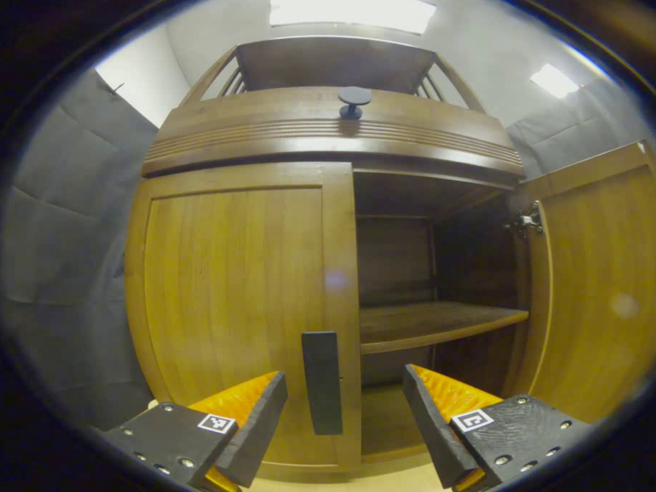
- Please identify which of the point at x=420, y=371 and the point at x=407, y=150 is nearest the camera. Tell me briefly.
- The point at x=420, y=371 sits closer.
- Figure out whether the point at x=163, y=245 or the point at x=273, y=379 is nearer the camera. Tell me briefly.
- The nearer one is the point at x=273, y=379.
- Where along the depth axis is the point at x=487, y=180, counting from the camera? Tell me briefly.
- Somewhere near 18.2 centimetres.
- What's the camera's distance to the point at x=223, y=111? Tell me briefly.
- 18.1 centimetres.
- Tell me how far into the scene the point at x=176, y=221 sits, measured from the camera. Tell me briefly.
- Roughly 16.1 centimetres from the viewpoint.
